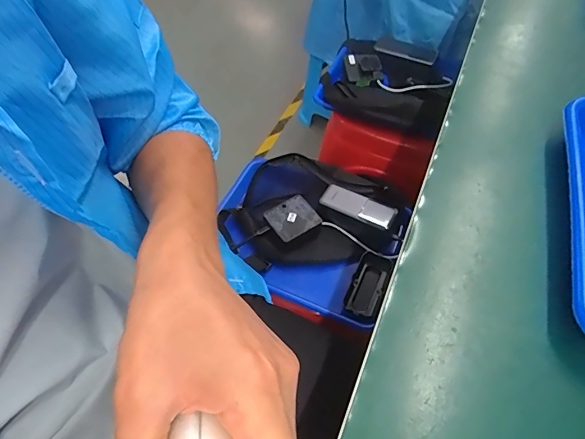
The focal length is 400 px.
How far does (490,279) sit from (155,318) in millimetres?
229

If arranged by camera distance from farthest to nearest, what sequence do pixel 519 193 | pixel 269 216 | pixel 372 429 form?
pixel 269 216, pixel 519 193, pixel 372 429

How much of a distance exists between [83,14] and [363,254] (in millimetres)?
523

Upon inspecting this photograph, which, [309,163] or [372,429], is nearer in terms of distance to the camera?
[372,429]

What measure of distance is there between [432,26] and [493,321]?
2.830 ft

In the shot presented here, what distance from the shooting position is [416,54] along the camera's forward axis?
0.83 meters

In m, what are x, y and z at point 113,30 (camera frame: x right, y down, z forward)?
(-0.116, -0.123, 0.263)

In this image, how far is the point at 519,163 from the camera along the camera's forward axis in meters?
0.36

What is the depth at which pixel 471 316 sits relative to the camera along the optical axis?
0.900ft

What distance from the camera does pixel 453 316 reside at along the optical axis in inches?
10.79

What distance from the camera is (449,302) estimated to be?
0.28 m

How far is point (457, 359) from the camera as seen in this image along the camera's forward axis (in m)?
0.26

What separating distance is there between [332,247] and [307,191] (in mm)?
119

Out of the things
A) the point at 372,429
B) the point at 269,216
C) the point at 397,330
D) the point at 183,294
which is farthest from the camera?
the point at 269,216

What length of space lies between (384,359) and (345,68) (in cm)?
69.9

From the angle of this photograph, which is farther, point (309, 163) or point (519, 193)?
point (309, 163)

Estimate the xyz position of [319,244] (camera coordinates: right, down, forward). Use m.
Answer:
(0.046, 0.042, 0.684)

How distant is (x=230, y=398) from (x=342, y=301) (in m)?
0.47

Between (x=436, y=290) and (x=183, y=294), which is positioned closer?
(x=183, y=294)

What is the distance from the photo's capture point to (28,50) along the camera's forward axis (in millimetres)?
225

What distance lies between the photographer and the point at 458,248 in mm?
305

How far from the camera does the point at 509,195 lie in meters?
0.34

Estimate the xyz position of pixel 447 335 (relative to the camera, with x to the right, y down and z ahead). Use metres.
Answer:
(0.103, 0.077, 0.267)
